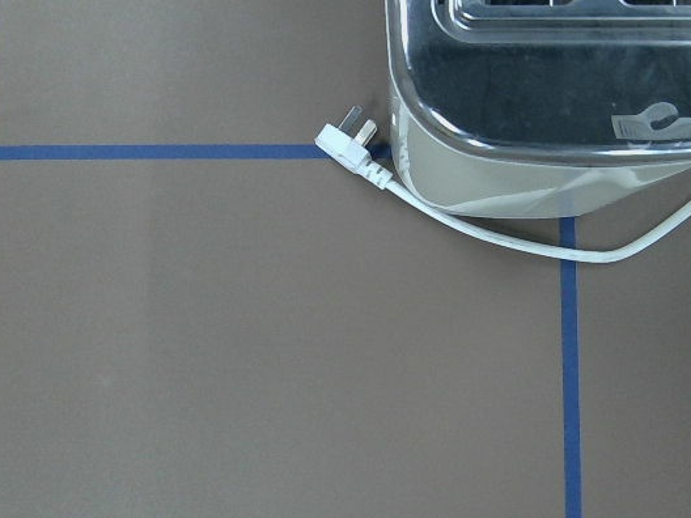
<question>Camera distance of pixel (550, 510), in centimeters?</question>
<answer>around 37.8 centimeters</answer>
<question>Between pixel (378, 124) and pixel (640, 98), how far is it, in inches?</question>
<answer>around 8.3 inches</answer>
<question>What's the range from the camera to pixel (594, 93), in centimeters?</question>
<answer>around 21.3 centimeters</answer>
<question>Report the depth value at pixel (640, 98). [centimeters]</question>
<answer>around 21.1 centimeters</answer>
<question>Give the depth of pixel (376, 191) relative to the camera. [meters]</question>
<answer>around 0.400 meters</answer>
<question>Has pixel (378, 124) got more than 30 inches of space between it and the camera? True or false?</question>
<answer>false</answer>
